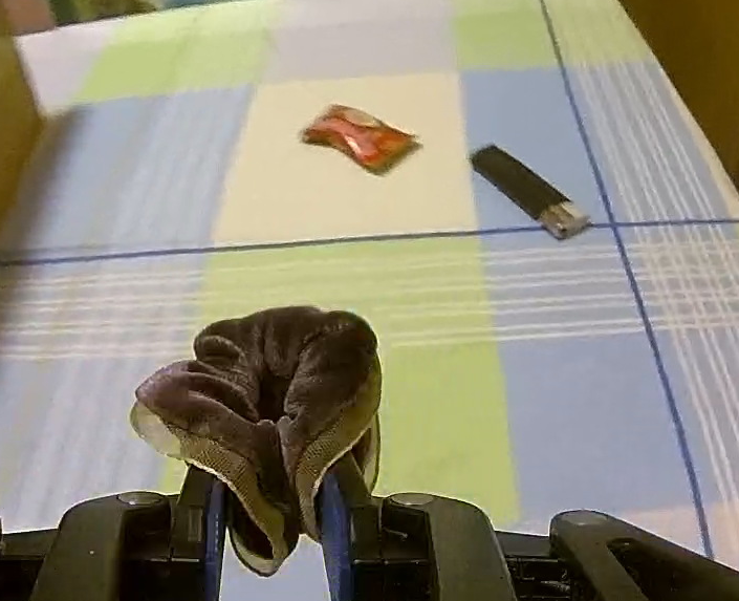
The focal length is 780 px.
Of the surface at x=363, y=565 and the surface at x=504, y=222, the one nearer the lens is the surface at x=363, y=565.
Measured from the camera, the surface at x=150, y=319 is 39.3 cm away.
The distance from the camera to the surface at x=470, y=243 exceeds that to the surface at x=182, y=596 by 32.4 cm.
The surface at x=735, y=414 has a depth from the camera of 32.4 cm.
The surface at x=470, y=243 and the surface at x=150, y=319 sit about 17.2 cm from each other.
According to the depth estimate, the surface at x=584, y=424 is 32.9 cm from the camera.
